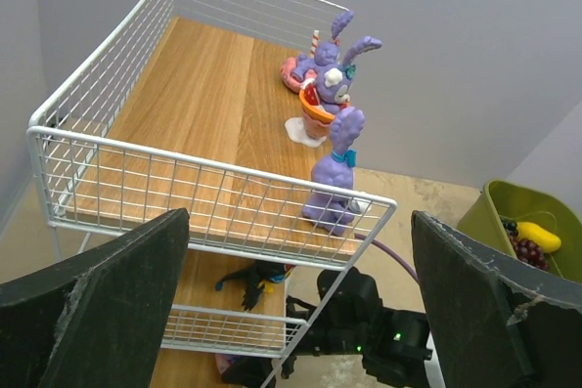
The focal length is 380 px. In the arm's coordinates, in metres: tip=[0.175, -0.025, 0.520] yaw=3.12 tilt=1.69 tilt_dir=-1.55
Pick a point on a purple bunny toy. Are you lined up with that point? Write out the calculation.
Purple bunny toy: at (334, 175)
Where the gripper would land if lowered straight down: (243, 326)
Gap right in the image ≈ 0.036 m
Gap up in the image ≈ 0.084 m
Image right, in the arm's axes = (cos(yaw), sin(yaw)) = (cos(3.12), sin(3.12)) = (-1.000, 0.022)
Image up, in the arm's axes = (-sin(yaw), cos(yaw)) = (-0.022, -1.000)
Move = gap right × image right + gap up × image up = 0.036 × (-1.000, 0.022) + 0.084 × (-0.022, -1.000) = (-0.038, -0.083) m
Target = tip + move = (0.175, -0.025) + (-0.038, -0.083) = (0.137, -0.108) m
Length of the move = √((-0.038)² + (-0.083)²) = 0.091 m
Lined up (within 0.02 m)? 0.091 ≥ 0.02, so no
